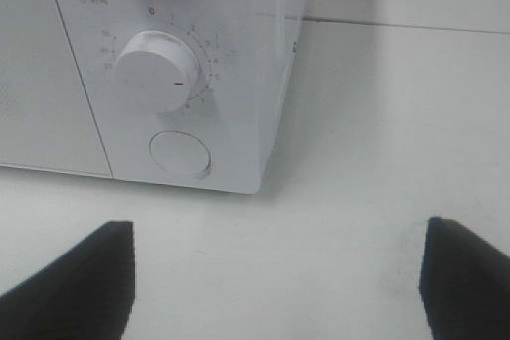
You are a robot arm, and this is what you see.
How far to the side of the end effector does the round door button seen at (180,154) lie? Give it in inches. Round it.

left: 2

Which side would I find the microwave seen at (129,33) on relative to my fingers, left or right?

left

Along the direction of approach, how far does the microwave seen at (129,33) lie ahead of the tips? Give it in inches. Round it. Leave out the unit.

5

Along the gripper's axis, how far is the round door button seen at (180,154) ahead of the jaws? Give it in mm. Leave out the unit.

162

